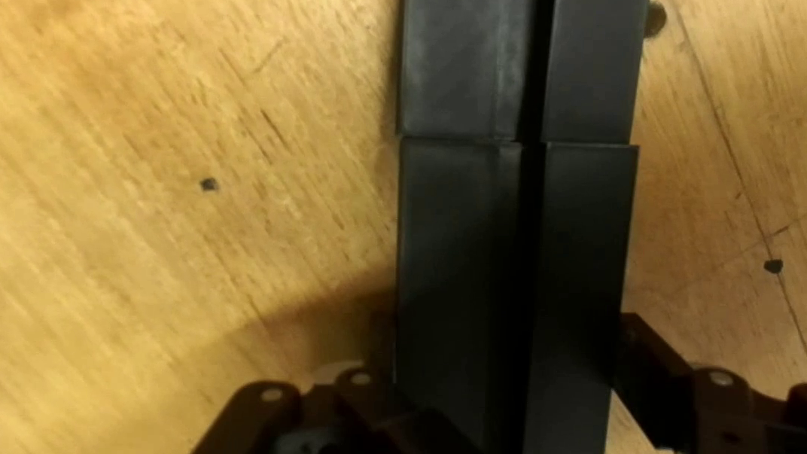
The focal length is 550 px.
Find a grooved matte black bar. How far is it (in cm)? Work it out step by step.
Location: (599, 16)
Opposite edges: (549, 61), (638, 71)
Size in the image = sqrt((638 - 549)^2 + (71 - 61)^2) = 90 px
Physical size ≈ 2.5 cm
Distance from the camera = focal length * physical size / size in the image = 550 * 2.5 / 90 = 15.3 cm
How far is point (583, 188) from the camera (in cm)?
14.7
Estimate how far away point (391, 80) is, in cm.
15.3
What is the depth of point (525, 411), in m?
0.157
